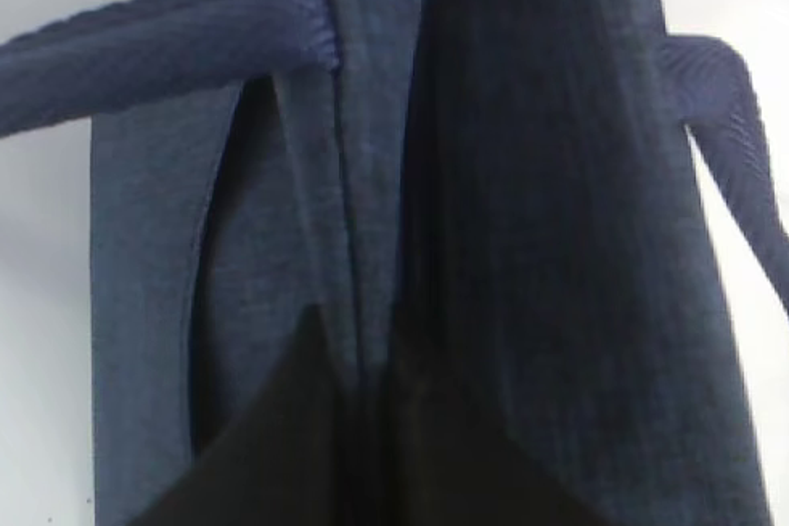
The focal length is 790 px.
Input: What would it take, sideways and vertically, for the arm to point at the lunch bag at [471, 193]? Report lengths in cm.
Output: Before approaching the lunch bag at [471, 193], the arm must first move 1.6 cm to the right and 2.5 cm up.
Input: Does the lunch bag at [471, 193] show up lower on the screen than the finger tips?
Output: No.
